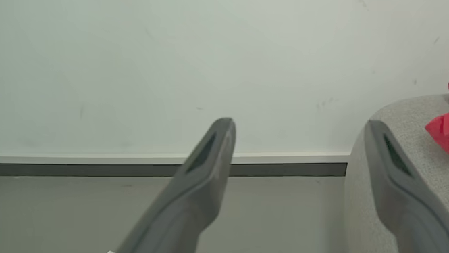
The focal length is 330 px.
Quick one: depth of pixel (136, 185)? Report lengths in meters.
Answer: 0.918 meters
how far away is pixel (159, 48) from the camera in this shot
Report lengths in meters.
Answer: 0.734 meters
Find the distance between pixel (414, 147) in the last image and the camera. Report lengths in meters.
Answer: 0.337 meters
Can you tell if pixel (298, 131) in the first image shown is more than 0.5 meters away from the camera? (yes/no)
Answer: yes
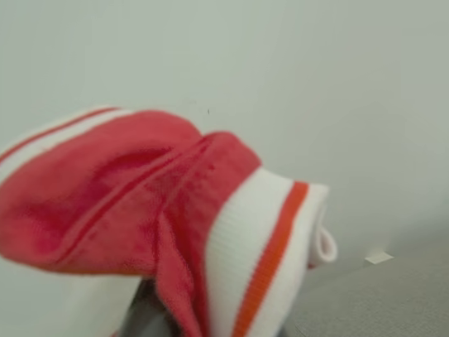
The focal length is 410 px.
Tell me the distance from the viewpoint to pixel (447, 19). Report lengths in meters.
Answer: 1.029 meters
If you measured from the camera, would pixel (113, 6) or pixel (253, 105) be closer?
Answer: pixel (113, 6)
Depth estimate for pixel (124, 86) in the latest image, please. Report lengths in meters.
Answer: 0.604 meters
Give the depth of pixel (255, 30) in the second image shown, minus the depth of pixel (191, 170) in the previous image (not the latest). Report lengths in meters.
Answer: 0.622 meters
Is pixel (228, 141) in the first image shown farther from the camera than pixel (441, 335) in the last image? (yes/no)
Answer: no
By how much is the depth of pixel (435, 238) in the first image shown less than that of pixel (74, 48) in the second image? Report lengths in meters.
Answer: 0.487 meters
